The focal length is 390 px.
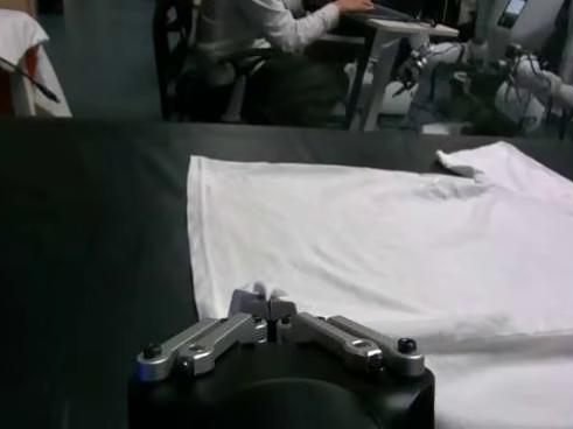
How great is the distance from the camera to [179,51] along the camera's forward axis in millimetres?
1500

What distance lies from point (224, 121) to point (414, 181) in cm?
114.6

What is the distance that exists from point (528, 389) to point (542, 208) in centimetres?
27.8

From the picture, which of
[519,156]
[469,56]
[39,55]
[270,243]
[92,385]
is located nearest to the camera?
[92,385]

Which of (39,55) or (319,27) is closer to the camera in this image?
(39,55)

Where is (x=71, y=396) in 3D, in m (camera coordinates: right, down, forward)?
(-0.132, 0.112, 0.223)

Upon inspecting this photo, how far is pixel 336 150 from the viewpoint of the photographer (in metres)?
0.525

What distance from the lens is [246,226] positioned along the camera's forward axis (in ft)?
1.216

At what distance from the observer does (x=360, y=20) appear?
56.53 inches

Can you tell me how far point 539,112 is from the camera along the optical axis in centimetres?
180.8

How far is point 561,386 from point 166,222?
0.340m

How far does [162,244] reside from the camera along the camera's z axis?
1.099 ft

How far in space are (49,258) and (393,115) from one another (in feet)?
9.572

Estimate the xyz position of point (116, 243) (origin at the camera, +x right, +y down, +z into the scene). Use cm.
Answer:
(-15.0, 2.5, 32.5)

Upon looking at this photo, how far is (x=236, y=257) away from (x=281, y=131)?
0.854ft

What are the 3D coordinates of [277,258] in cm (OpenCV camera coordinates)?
(-0.9, 3.9, 34.6)

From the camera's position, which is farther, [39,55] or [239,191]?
[39,55]

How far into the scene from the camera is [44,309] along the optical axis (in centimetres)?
26.3

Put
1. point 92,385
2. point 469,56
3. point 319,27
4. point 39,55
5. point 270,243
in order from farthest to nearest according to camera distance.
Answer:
point 469,56
point 319,27
point 39,55
point 270,243
point 92,385

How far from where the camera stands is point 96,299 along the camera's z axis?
0.278 m

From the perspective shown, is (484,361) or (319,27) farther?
(319,27)

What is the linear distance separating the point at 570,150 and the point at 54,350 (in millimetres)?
759

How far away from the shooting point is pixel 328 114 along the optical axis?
5.491 ft
